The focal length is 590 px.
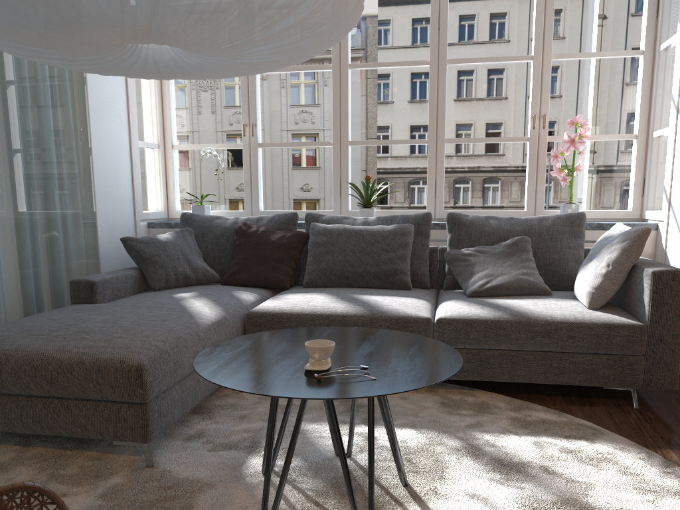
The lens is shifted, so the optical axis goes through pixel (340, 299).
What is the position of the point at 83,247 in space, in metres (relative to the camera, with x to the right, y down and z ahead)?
(-1.56, -0.31, 3.56)

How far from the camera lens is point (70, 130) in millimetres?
3419

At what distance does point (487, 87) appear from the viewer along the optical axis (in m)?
54.3

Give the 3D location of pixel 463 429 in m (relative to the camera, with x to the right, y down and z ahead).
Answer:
(0.52, 0.55, 2.46)

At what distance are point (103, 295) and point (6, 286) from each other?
456mm

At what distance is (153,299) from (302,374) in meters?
1.72

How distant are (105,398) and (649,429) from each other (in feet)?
7.15

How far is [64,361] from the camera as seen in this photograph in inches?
83.3

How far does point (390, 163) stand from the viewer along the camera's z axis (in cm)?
5893

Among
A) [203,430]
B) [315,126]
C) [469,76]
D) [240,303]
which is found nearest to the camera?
[203,430]

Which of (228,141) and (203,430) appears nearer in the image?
(203,430)

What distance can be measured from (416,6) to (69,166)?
59032mm

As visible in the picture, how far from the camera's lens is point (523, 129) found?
176 feet

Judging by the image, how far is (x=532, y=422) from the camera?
100 inches

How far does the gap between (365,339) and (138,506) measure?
3.02 feet

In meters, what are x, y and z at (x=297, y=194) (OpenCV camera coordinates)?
(-4.40, -10.87, 61.23)

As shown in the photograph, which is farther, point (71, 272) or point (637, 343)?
point (71, 272)

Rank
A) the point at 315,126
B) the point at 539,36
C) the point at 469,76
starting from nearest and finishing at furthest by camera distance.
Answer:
the point at 539,36
the point at 469,76
the point at 315,126

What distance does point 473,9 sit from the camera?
176 feet

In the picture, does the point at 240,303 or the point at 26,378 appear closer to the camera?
the point at 26,378

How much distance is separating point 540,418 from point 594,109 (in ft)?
173

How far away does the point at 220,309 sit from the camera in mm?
2914

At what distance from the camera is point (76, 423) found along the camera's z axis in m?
2.14
